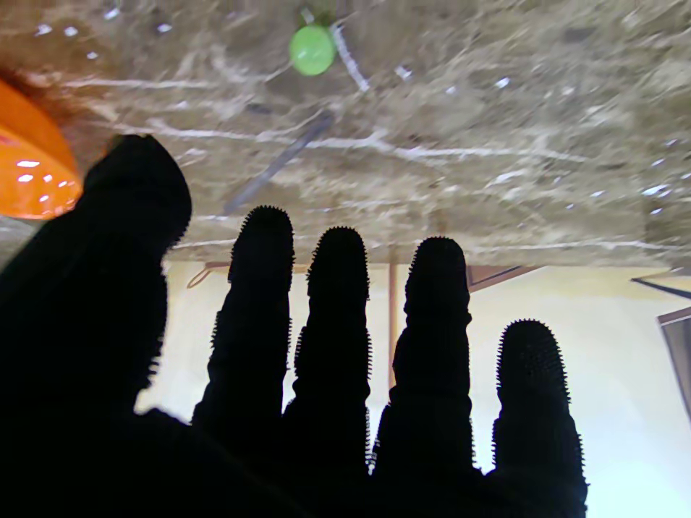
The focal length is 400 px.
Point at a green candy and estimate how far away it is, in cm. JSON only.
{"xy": [312, 51], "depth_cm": 17.1}
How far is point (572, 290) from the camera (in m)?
0.441
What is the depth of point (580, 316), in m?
0.426
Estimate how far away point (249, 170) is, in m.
0.296
